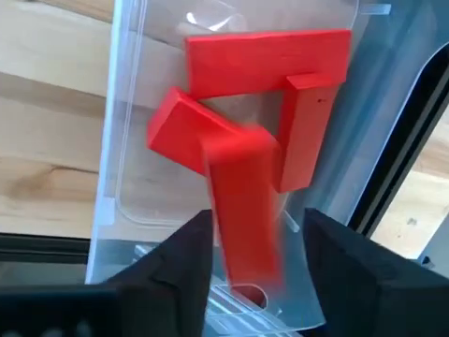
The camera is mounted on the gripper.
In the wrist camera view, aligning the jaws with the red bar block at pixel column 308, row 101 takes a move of 31 millimeters right and 33 millimeters up.
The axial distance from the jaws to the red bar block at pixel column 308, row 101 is 70 millimeters.
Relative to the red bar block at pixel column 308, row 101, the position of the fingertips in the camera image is lower.
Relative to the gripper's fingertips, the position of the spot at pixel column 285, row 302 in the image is lower.
